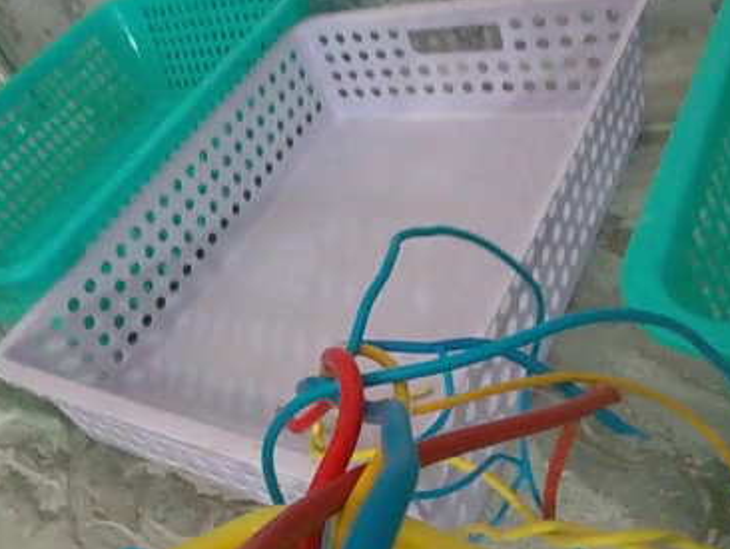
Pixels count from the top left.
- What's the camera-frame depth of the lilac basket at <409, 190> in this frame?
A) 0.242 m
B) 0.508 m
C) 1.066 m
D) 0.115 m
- B
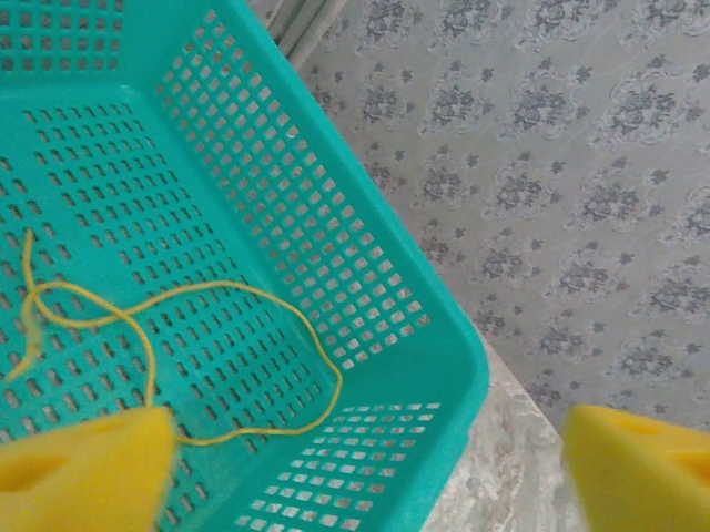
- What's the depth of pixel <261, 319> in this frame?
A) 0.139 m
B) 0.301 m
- B
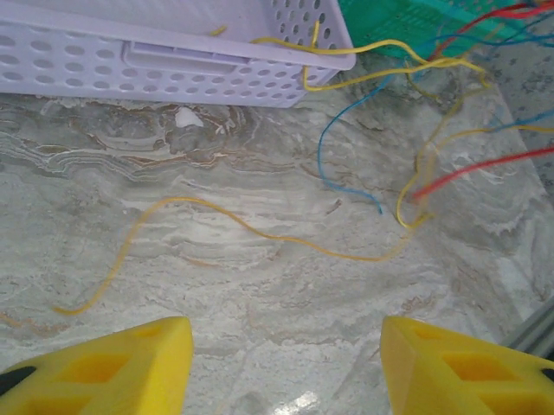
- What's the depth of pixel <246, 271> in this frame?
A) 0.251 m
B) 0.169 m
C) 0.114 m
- A
